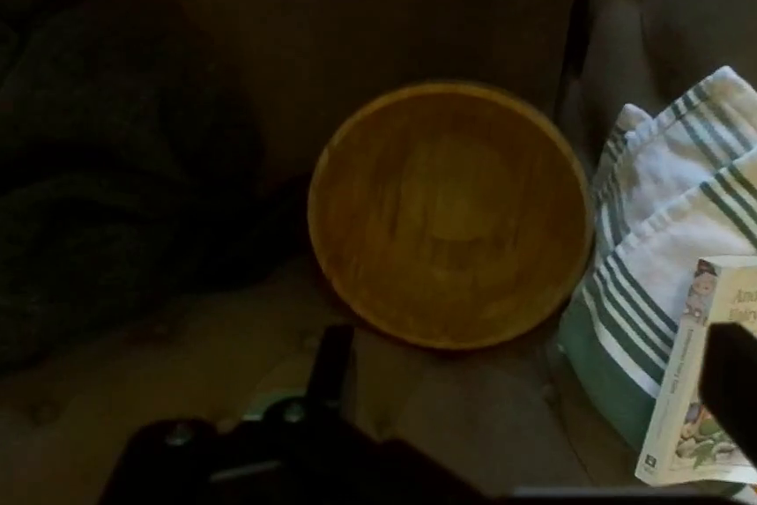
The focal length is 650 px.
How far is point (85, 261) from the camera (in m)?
0.56
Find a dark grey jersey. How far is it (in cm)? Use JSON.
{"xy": [46, 184], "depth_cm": 51.6}
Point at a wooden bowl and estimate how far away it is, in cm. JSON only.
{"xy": [452, 211], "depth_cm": 74.3}
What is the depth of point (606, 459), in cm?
59.3
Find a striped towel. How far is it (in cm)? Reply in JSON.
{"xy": [716, 202], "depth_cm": 49.8}
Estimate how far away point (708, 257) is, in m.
0.50
